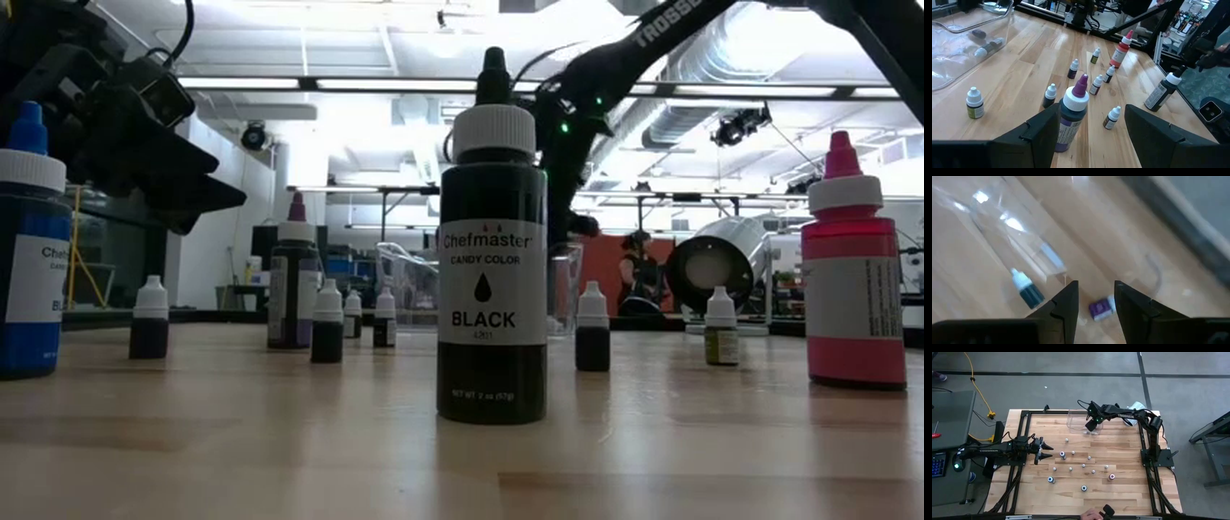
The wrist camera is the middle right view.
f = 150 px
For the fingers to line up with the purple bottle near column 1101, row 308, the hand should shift 0.4 inches right.
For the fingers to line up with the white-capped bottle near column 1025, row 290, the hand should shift 2.8 inches left.
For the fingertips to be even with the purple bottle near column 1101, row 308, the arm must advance 1.8 inches.
